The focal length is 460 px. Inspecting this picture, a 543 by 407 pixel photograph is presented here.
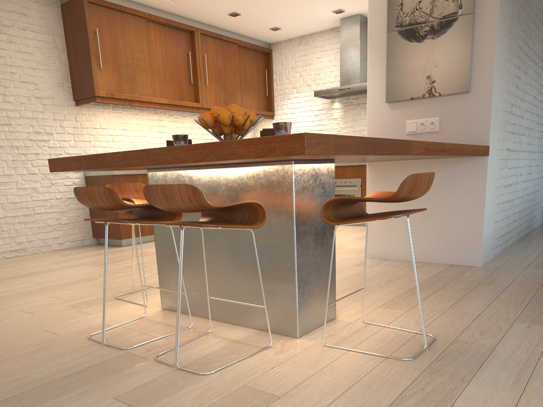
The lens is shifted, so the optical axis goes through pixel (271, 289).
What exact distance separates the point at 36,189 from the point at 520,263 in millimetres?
4983

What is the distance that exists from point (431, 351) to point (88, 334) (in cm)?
173

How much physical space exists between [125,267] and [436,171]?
2836mm

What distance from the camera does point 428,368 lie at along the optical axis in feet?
6.12

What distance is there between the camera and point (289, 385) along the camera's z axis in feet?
5.82

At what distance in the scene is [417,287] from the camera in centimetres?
202

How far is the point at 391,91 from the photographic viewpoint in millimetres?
3762

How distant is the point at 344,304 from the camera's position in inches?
110

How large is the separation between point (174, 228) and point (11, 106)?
356 cm

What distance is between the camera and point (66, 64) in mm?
5323

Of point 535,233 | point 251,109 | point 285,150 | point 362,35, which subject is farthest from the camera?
point 251,109

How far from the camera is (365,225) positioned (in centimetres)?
657

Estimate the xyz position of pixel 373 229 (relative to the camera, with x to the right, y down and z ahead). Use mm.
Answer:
(917, -538, 4151)

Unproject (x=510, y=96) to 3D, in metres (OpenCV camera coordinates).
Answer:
(1.95, -1.58, 3.78)

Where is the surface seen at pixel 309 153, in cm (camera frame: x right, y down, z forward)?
(13, -46, 156)

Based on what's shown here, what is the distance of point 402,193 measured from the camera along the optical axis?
182 centimetres

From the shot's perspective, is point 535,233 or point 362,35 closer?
point 535,233

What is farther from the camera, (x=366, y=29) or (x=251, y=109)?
(x=251, y=109)

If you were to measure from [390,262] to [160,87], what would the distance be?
155 inches

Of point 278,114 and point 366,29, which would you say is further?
point 278,114

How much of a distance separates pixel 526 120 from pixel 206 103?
410 cm

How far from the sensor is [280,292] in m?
2.27

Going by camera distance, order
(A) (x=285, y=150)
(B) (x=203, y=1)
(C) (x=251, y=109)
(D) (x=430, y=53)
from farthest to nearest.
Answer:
(C) (x=251, y=109) → (B) (x=203, y=1) → (D) (x=430, y=53) → (A) (x=285, y=150)
